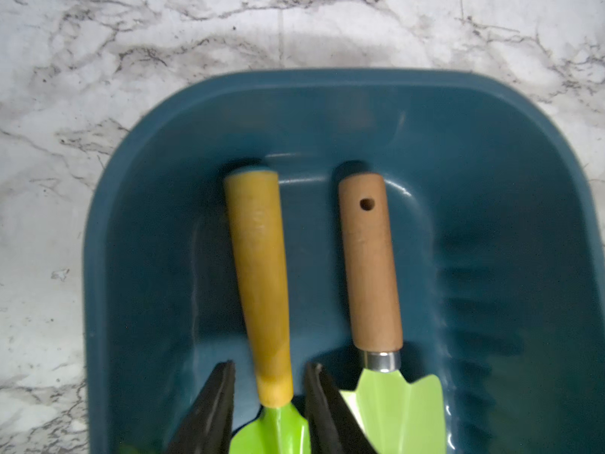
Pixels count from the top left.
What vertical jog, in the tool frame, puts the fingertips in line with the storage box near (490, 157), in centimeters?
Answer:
7 centimeters up
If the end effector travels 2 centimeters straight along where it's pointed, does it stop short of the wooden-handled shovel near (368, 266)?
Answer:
Yep
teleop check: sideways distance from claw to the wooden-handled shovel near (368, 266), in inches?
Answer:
2 inches right
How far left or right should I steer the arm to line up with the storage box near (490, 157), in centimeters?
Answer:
9 centimeters right
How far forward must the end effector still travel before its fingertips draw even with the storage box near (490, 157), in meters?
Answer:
0.04 meters
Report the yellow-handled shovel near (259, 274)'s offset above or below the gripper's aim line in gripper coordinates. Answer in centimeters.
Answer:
2 centimeters up
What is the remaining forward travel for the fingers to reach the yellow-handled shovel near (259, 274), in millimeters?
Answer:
31 millimeters
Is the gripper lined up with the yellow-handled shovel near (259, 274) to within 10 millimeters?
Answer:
Nope
